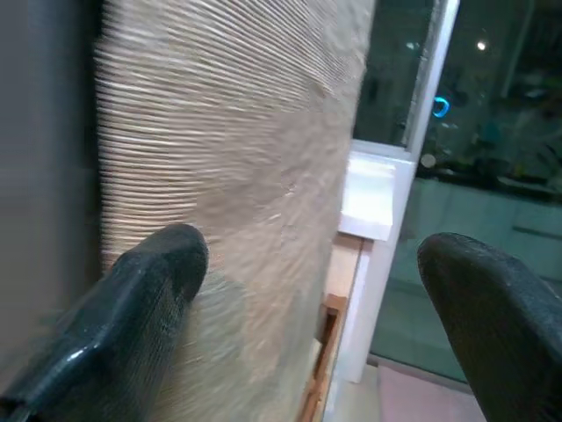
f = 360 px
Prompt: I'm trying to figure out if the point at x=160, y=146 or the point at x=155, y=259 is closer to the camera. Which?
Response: The point at x=155, y=259.

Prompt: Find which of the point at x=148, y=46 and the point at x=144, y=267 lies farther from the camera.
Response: The point at x=148, y=46.

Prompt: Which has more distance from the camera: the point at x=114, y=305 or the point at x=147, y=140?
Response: The point at x=147, y=140.

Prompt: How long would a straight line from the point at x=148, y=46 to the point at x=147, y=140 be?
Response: Roughly 1.0 inches.

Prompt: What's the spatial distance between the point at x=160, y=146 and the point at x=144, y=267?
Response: Roughly 1.7 inches.

